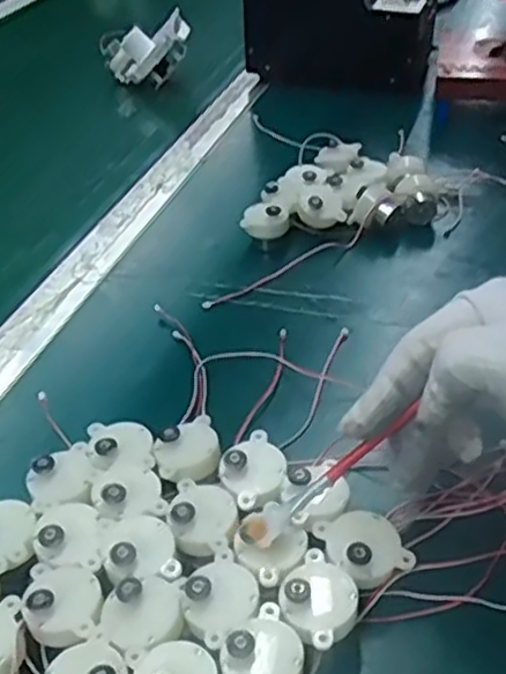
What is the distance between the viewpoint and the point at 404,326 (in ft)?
1.601

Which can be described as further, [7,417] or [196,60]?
[196,60]

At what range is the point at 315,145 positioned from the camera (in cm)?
64.7

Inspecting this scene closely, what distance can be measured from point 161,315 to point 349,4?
1.373 feet

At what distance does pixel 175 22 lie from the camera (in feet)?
2.638

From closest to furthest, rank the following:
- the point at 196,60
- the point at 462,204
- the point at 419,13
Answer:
the point at 462,204 → the point at 419,13 → the point at 196,60

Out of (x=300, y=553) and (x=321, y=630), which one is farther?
(x=300, y=553)

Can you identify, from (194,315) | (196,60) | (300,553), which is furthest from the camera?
(196,60)

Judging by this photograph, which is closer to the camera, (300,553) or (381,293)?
(300,553)

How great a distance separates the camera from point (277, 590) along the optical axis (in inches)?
12.22

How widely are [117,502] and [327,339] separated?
0.185 m

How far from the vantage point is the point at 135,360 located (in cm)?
47.7

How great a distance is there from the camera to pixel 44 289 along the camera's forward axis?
1.809 ft

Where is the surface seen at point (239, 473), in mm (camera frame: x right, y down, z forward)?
(-6, 65, 362)

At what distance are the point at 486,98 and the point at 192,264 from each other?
33.7cm

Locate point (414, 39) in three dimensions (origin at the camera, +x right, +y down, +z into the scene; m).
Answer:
(0.156, -0.285, 0.762)

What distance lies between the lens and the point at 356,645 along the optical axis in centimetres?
31.8

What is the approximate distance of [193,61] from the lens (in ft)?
7.596

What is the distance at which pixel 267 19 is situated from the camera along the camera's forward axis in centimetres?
79.5

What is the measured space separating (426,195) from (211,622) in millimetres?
378

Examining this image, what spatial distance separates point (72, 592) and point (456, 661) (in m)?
0.162

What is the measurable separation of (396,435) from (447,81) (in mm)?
495

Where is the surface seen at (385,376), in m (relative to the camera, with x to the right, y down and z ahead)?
(0.055, 0.017, 0.318)
